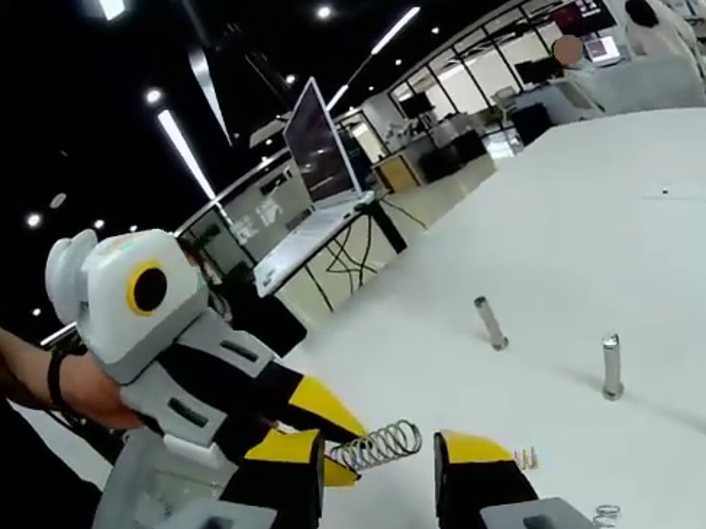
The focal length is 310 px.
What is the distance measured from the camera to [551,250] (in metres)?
0.334

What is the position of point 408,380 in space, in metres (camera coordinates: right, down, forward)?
(0.058, 0.123, 0.307)

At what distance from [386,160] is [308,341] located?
5.009 m

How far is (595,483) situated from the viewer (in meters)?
0.104

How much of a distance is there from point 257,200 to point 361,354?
5.289m

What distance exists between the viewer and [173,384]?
13.5 centimetres

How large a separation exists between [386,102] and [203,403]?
20.363 ft

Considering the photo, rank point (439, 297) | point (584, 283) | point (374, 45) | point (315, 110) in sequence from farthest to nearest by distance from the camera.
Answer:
point (374, 45) > point (315, 110) > point (439, 297) > point (584, 283)

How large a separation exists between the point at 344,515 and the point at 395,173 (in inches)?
209.12

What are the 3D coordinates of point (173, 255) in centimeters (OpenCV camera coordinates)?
(-9.6, -0.7, 14.5)

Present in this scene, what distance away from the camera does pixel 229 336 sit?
0.560 feet

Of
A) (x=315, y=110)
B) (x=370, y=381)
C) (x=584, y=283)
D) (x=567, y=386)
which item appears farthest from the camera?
(x=315, y=110)

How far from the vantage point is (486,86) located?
4.649 m

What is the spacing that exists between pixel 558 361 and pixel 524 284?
13.0cm

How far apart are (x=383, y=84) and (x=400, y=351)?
20.425ft

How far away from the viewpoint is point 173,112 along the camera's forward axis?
2835mm

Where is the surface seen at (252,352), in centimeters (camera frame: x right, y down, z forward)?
(-5.8, 4.9, 16.4)

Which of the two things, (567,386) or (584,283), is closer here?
(567,386)

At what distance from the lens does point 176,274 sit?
0.486ft

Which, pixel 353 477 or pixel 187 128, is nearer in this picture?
pixel 353 477

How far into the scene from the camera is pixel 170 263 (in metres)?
0.143

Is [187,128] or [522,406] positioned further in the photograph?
[187,128]

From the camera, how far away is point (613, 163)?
40.3 cm
